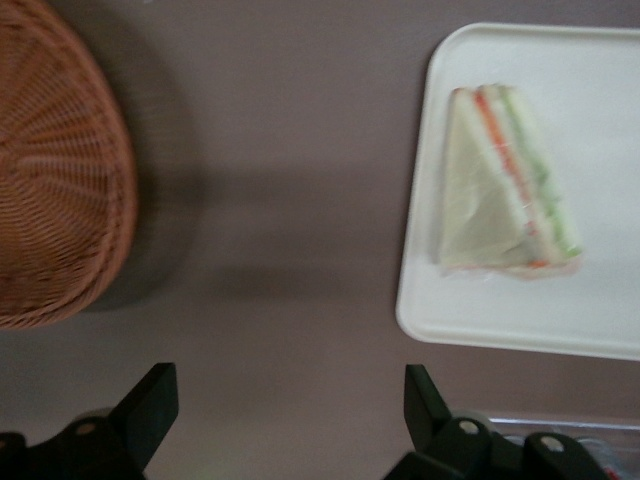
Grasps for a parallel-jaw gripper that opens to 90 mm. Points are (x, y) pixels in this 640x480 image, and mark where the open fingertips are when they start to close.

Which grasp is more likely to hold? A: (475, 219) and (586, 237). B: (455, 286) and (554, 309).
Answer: A

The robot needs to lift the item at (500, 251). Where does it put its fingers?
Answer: [[459, 156], [571, 162]]

